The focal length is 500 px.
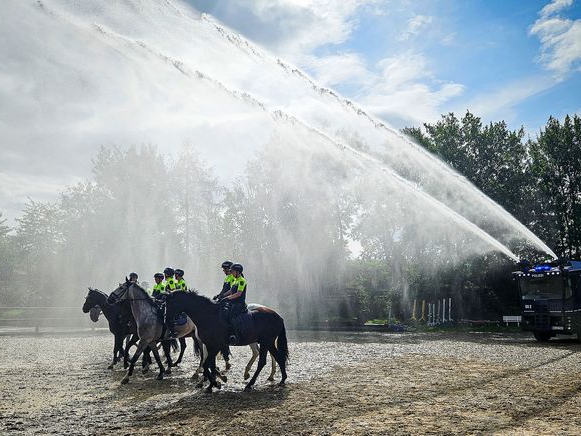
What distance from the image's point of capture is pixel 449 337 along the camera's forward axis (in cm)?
2982

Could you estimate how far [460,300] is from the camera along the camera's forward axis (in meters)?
41.9

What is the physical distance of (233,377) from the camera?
46.4ft

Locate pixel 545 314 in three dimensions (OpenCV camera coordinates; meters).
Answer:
(12.67, 4.80, 24.82)

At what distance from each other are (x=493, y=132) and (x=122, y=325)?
39191mm

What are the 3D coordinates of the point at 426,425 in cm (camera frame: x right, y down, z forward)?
(235, 359, 862)

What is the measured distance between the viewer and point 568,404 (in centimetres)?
1035

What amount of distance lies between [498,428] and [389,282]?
35.5 meters

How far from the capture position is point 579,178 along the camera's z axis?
149 feet

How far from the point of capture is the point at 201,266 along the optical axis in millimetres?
53506

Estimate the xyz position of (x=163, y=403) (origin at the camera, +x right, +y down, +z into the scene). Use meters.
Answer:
(-2.74, 4.00, 10.69)

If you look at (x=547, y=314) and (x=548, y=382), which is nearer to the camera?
(x=548, y=382)

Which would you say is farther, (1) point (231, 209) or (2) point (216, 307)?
(1) point (231, 209)

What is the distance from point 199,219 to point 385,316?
23033 mm

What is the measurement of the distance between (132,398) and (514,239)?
3632 cm

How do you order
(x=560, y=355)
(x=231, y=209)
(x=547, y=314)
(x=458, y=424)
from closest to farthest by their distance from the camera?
(x=458, y=424)
(x=560, y=355)
(x=547, y=314)
(x=231, y=209)

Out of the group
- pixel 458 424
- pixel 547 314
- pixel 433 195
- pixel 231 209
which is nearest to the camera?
pixel 458 424

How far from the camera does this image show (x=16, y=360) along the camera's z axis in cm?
1794

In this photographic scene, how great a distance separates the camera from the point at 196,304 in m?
12.8

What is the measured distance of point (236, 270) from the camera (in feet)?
42.4

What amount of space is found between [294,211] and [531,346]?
25.1 m

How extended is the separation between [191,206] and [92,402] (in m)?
43.7

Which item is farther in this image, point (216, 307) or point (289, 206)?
point (289, 206)
